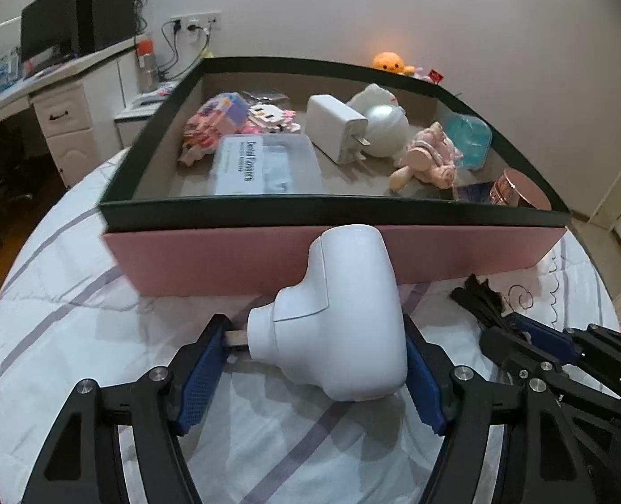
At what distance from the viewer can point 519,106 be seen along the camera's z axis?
1109mm

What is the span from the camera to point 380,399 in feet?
0.350

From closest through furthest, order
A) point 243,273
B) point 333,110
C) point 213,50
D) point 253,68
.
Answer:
point 243,273 < point 333,110 < point 253,68 < point 213,50

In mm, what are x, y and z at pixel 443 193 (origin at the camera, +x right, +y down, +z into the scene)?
(93, -41, 175)

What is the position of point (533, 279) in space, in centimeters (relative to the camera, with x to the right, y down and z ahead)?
(17.3, 2.3, 16.3)

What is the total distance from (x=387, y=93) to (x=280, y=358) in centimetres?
22.5

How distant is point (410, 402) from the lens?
0.107 m

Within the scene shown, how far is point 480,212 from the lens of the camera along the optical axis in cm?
11.0

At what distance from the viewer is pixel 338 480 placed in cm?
8.1

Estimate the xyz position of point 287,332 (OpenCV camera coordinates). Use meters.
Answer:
(-0.008, 0.026, 0.087)

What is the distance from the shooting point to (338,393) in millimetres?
80

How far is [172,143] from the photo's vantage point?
15.9 centimetres

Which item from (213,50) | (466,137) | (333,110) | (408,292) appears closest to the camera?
(408,292)

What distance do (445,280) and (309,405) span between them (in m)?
0.106

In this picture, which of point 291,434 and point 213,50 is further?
point 213,50

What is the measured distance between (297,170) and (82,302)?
13.9cm

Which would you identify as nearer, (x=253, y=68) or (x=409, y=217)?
(x=409, y=217)

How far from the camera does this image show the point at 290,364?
0.089 meters

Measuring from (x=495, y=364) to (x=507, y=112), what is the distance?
1.724 metres

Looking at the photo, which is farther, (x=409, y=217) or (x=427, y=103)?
(x=427, y=103)

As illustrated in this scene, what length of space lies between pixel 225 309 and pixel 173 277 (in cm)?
2.9

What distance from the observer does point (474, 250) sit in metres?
0.131

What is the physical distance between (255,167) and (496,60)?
5.238 ft
